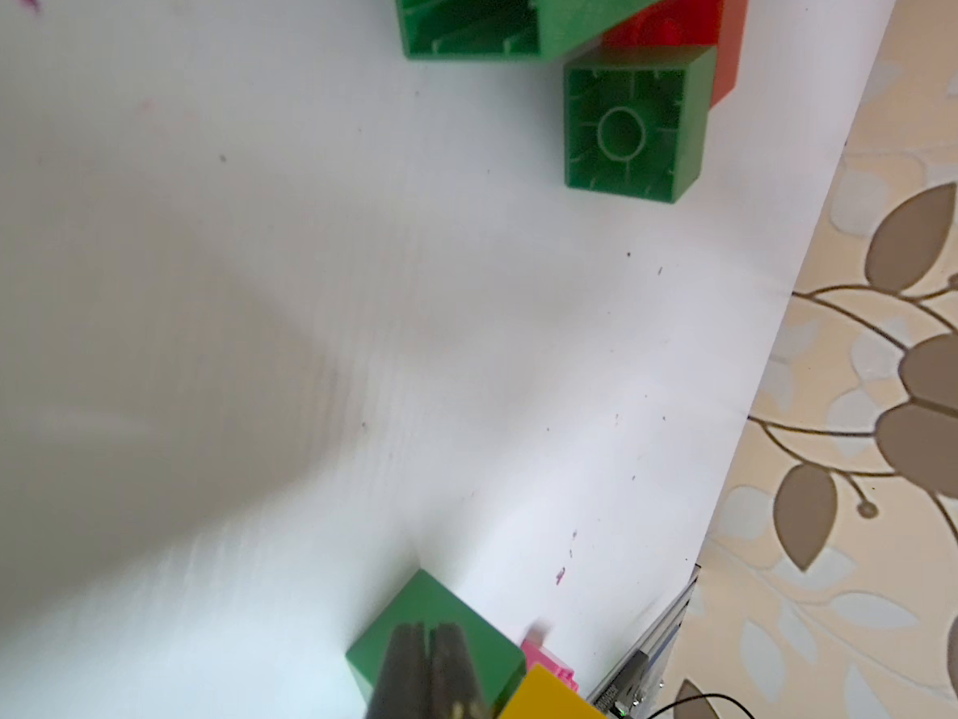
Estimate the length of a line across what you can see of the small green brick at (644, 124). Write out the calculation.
Physical span: about 3.5 cm
Edge pixels: (565, 124), (707, 124)
Span in pixels = 707 - 565 = 142 px
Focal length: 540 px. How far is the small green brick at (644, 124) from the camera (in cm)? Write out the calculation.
Depth = focal length * physical span / span in pixels = 540 * 3.5 / 142 = 13.3 cm
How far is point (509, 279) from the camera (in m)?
0.149
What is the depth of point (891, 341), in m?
0.549
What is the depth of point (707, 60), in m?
0.130
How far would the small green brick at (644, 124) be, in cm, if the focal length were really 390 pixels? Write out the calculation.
Depth = focal length * physical span / span in pixels = 390 * 3.5 / 142 = 9.6 cm
